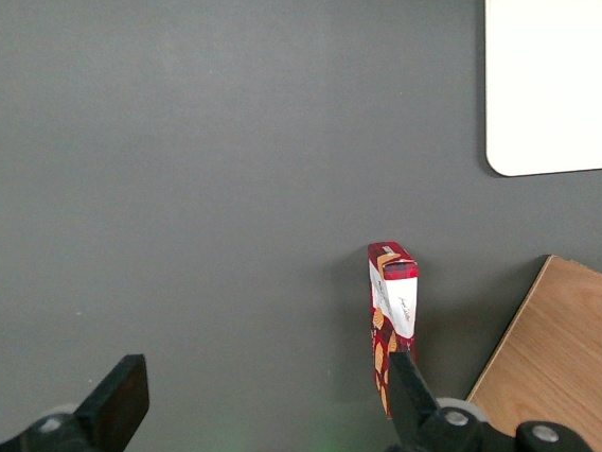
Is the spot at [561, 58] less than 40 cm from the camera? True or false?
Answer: False.
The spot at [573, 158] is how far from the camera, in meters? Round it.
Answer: The camera is 0.56 m from the spot at [573, 158].
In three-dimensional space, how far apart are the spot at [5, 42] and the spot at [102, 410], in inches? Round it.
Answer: Looks like 25 in.
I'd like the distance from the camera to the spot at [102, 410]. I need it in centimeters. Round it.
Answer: I'd say 11 cm.
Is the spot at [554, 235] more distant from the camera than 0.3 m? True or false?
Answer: True.
